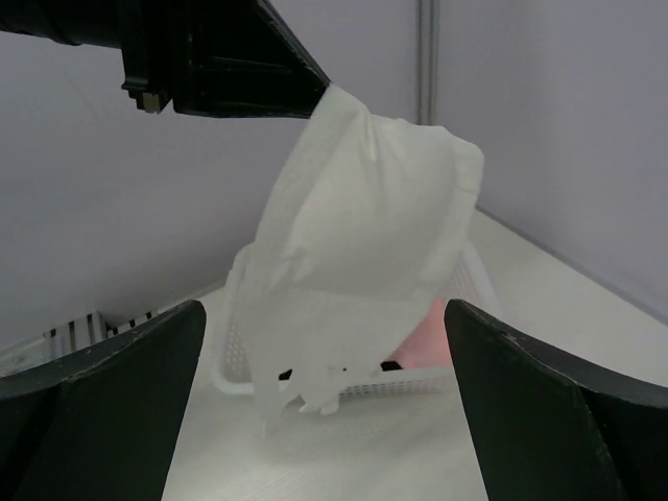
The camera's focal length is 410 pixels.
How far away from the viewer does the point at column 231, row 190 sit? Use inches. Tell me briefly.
Measured from the camera, the point at column 231, row 190 is 29.0in away.
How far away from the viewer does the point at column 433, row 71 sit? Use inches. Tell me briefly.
Measured from the camera, the point at column 433, row 71 is 31.1in away.
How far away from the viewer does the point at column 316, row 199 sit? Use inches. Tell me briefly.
Measured from the camera, the point at column 316, row 199 is 8.7in away.
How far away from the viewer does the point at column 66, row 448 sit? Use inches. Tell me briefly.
Measured from the camera, the point at column 66, row 448 is 2.8in away.
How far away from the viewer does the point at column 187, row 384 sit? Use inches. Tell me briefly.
Measured from the camera, the point at column 187, row 384 is 5.2in away.
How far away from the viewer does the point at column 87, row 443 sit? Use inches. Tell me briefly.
Measured from the camera, the point at column 87, row 443 is 3.1in away.
